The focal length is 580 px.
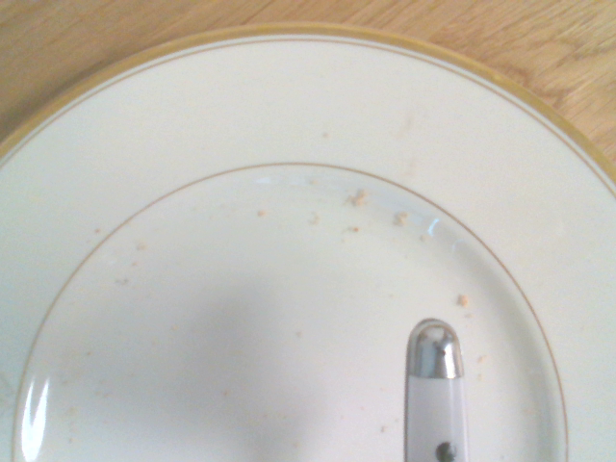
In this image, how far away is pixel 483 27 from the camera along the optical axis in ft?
0.644

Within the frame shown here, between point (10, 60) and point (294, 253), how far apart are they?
0.363ft

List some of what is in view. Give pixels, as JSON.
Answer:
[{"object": "plate", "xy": [241, 125]}, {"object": "spoon", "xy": [435, 385]}]

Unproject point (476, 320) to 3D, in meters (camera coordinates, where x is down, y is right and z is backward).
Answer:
(0.031, 0.055, -0.191)

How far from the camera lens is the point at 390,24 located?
19.5 centimetres

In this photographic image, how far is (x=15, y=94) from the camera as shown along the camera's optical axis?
18.8 cm

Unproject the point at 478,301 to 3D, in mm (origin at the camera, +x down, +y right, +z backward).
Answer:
(25, 55, -192)

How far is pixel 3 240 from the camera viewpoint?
17.8 cm

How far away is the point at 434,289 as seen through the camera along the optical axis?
0.629ft

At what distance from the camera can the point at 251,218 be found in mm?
193

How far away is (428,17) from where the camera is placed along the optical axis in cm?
19.6

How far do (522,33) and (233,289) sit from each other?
0.128m

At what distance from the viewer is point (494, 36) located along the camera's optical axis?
0.644 ft
